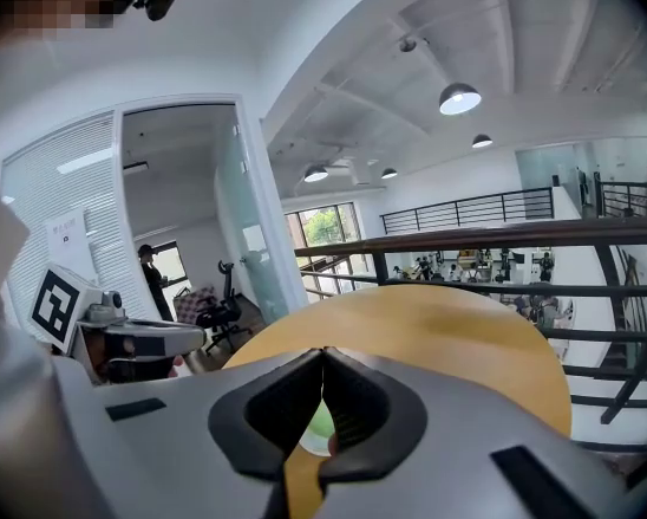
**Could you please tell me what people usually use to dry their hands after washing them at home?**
A towel

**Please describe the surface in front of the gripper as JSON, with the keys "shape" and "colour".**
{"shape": "round", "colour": "yellowish-brown"}

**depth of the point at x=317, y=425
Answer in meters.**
0.28m or so.

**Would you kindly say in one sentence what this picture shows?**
A gripper with black jaws reaches over a table beside a dark railing, with an open doorway on the left and a busy lower floor beyond.

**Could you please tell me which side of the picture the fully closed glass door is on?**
The glass door is on the left, but it is open rather than closed.

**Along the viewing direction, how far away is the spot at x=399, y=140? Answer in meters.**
4.75m or so.

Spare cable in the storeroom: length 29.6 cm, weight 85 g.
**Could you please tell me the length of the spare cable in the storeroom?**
29.6 cm

